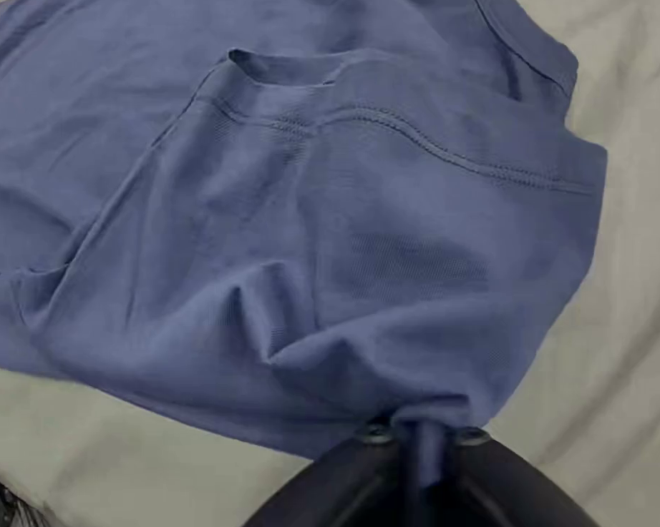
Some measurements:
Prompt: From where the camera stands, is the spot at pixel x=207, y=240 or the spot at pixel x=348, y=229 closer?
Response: the spot at pixel x=348, y=229

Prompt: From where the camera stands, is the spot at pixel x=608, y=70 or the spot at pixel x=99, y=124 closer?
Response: the spot at pixel x=608, y=70

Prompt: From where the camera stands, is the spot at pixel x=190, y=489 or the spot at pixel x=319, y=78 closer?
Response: the spot at pixel x=190, y=489

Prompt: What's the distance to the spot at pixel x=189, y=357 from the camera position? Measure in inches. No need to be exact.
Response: 5 inches

